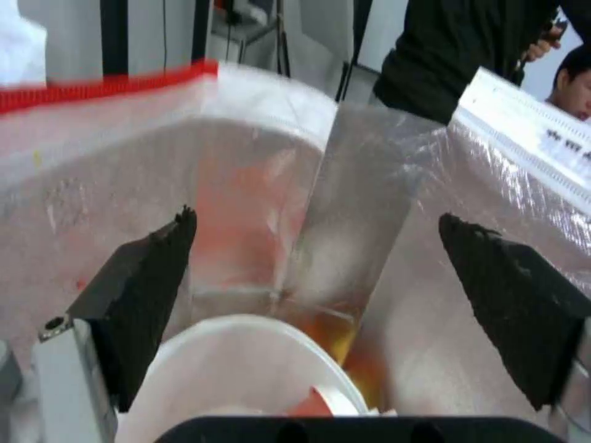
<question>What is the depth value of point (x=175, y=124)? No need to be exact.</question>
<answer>0.18 meters</answer>
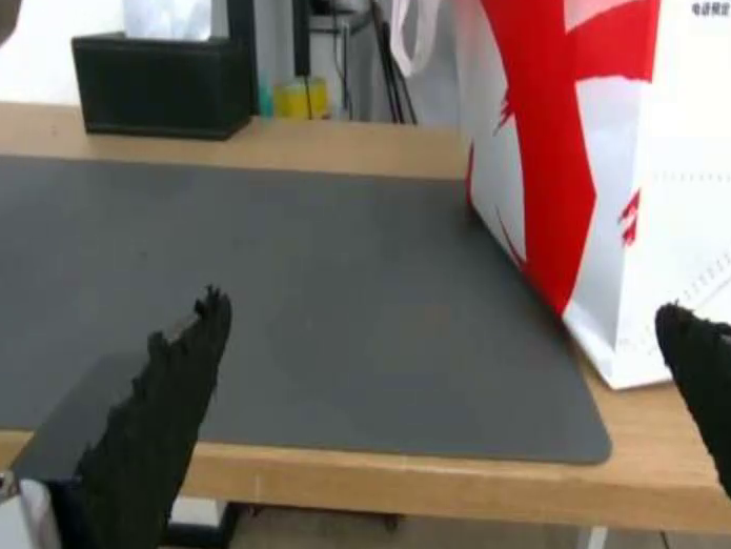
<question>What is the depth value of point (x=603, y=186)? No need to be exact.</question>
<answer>0.27 meters</answer>
